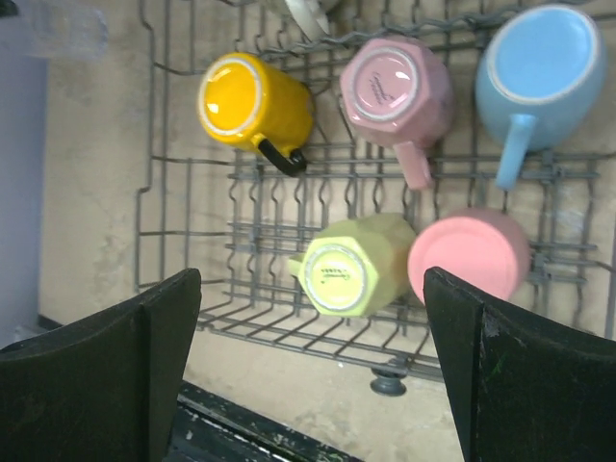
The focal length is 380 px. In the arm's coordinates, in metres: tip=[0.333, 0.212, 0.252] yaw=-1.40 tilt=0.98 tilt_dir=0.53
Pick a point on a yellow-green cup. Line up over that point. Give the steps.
Yellow-green cup: pixel (351, 265)
Where the gripper would land: (409, 255)
Error right in the picture: about -0.030 m
Error up in the picture: about -0.005 m
Picture right, in the arm's axes = (cos(yaw), sin(yaw)) = (cos(-1.40), sin(-1.40)) = (0.170, -0.985)
Picture up, in the arm's axes = (-sin(yaw), cos(yaw)) = (0.985, 0.170)
Move = error right * picture right + error up * picture up = -0.030 * (0.170, -0.985) + (-0.005) * (0.985, 0.170) = (-0.010, 0.029) m
Target = tip + move = (0.333, 0.212) + (-0.010, 0.029) = (0.323, 0.241) m
Length of the move = sqrt((-0.010)^2 + 0.029^2) = 0.031 m
Lined up already (within 0.02 m)? 0.031 >= 0.02, so no
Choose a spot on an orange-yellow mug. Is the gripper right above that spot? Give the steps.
Orange-yellow mug: pixel (241, 96)
Where the gripper would land: (409, 255)
Error right in the picture: about -0.143 m
Error up in the picture: about 0.140 m
Picture right, in the arm's axes = (cos(yaw), sin(yaw)) = (cos(-1.40), sin(-1.40)) = (0.170, -0.985)
Picture up, in the arm's axes = (-sin(yaw), cos(yaw)) = (0.985, 0.170)
Move = error right * picture right + error up * picture up = -0.143 * (0.170, -0.985) + 0.140 * (0.985, 0.170) = (0.114, 0.165) m
Target = tip + move = (0.333, 0.212) + (0.114, 0.165) = (0.447, 0.377) m
Length of the move = sqrt(0.114^2 + 0.165^2) = 0.201 m
Lined up (within 0.02 m)? 0.201 >= 0.02, so no
